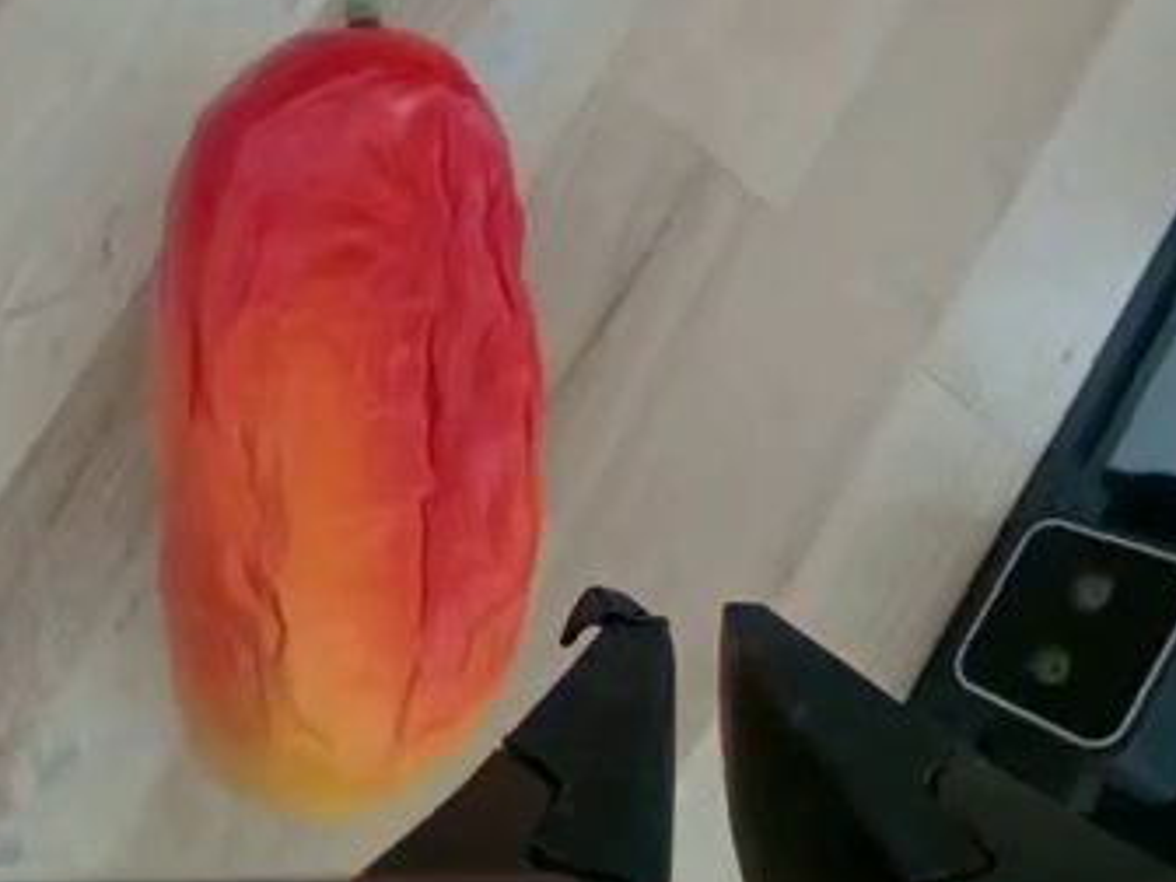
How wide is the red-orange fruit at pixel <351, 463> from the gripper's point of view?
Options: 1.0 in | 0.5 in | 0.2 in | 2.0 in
2.0 in

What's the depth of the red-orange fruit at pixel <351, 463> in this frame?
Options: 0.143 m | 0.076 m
0.143 m

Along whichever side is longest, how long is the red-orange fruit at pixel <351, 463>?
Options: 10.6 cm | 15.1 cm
10.6 cm

